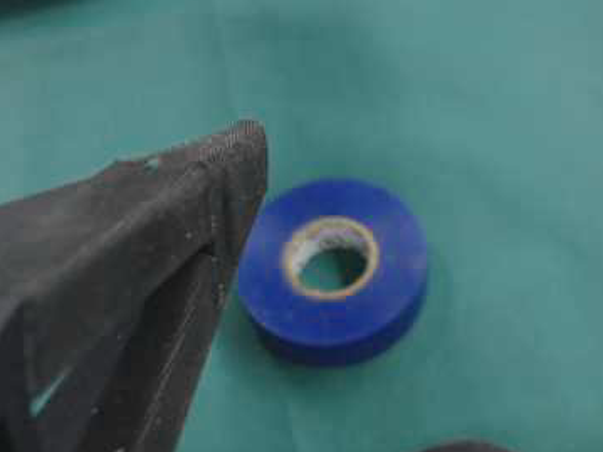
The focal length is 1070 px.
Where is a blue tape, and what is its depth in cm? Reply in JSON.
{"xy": [309, 326], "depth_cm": 39.8}
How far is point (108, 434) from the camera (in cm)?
12.5
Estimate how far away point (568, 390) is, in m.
0.396
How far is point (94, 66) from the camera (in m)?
0.510
